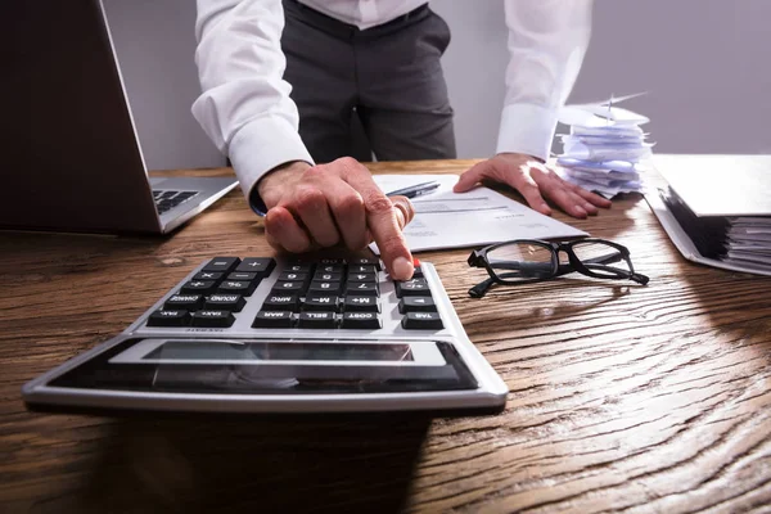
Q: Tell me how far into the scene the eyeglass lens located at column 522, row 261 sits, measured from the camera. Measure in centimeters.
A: 45.5 centimeters
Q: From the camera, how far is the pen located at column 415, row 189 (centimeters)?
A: 68.2 centimeters
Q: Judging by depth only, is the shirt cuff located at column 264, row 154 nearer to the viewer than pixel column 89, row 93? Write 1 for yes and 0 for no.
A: 0
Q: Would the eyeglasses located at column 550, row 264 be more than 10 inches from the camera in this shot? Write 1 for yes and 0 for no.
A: 1
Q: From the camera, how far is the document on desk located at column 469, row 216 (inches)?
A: 23.4 inches
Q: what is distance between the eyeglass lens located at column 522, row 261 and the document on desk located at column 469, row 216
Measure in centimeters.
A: 14.8 centimeters
